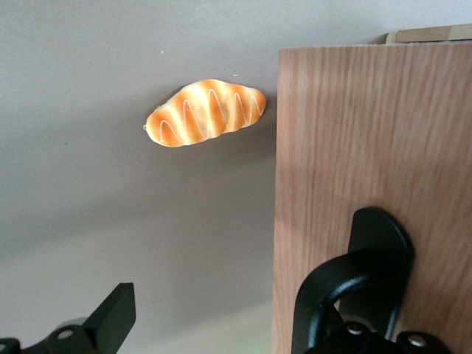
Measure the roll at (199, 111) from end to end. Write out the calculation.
True size ≈ 13.5 cm
Opposite edges: (144, 130), (260, 91)
Size in pixels = √((260 − 144)² + (130 − 91)²) = 122 px
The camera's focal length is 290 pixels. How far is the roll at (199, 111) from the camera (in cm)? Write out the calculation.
Distance = focal length × true size / size in pixels = 290 × 13.5 / 122 = 32.1 cm
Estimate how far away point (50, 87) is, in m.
0.280
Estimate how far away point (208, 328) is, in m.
0.466
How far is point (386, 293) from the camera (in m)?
0.116
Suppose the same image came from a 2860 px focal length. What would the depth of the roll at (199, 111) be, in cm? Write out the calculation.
Distance = focal length × true size / size in pixels = 2860 × 13.5 / 122 = 316.5 cm
